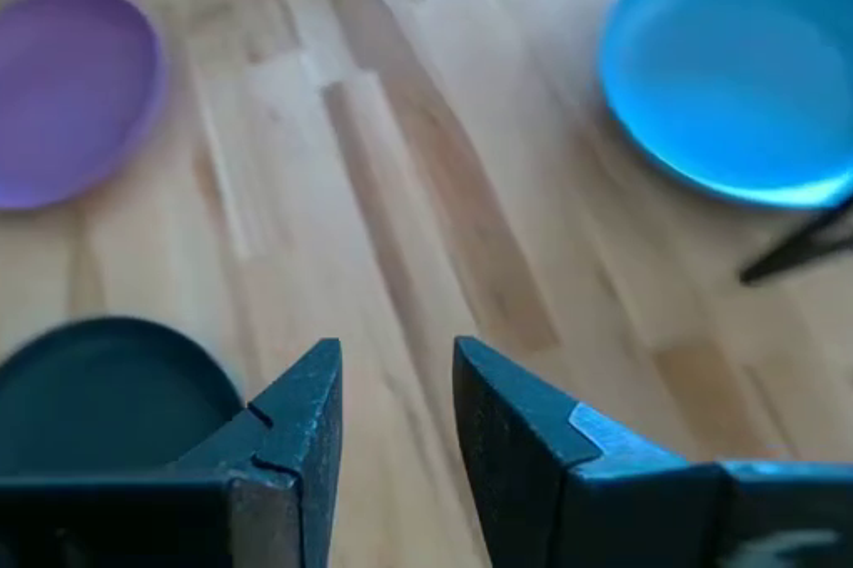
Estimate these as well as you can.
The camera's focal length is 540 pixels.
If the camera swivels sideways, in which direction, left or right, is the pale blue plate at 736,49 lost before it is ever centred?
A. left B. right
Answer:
A.
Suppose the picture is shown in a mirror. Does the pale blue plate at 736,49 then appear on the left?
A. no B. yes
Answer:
B.
